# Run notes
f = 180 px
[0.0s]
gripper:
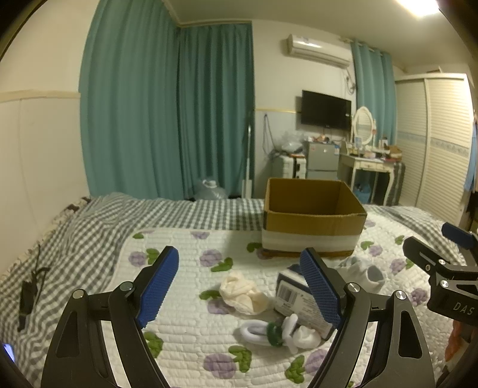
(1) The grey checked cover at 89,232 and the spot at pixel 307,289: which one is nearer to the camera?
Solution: The spot at pixel 307,289.
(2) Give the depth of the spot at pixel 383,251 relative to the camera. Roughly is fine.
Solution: Approx. 32 centimetres.
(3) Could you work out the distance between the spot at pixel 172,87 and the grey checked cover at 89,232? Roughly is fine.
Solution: Approx. 185 centimetres.
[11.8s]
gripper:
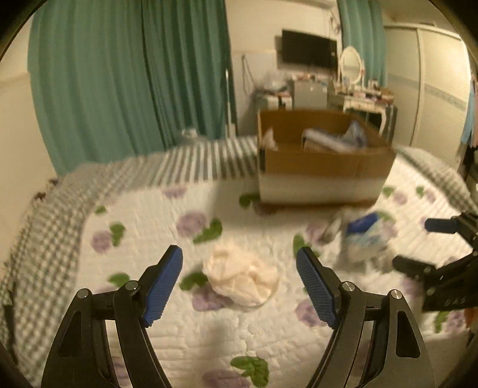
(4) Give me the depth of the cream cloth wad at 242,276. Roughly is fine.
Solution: Approx. 17 centimetres.
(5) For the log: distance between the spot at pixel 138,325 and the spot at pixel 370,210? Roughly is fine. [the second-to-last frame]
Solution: Approx. 69 centimetres.
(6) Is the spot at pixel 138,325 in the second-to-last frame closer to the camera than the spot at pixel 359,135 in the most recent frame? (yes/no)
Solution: Yes.
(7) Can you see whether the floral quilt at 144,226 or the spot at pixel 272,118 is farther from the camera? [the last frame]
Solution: The spot at pixel 272,118.
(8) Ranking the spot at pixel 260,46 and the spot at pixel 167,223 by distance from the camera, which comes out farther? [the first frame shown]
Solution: The spot at pixel 260,46.
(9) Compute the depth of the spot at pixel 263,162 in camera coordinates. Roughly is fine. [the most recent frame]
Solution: Approx. 22 centimetres.
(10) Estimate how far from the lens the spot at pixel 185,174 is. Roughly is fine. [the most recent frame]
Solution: Approx. 33 centimetres.
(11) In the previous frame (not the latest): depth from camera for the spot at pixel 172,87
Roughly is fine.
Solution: Approx. 161 centimetres.
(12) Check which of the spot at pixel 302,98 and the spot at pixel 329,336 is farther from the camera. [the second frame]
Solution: The spot at pixel 302,98.
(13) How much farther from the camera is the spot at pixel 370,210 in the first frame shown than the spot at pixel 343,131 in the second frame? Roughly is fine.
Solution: 18 centimetres.
